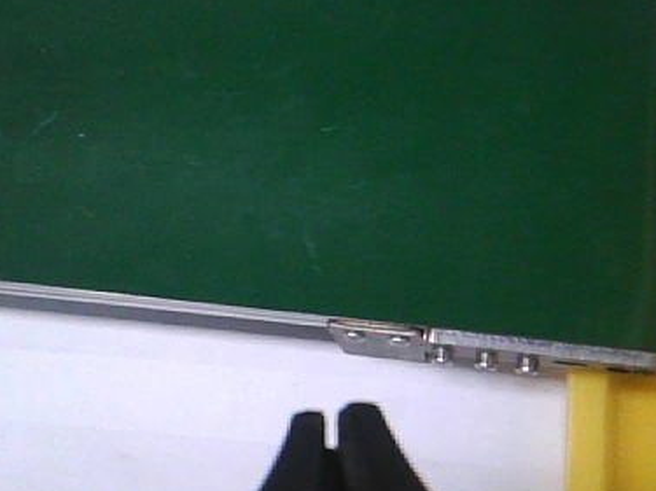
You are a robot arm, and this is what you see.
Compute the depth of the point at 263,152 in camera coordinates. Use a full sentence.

The picture puts the point at 263,152 at a depth of 12.1 inches.

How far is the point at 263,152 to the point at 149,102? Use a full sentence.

Measured in 3D, the distance from the point at 263,152 to the point at 149,102 is 1.9 inches.

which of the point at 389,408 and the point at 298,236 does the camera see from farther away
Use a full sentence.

Out of the point at 389,408 and the point at 298,236, the one further from the camera is the point at 389,408.

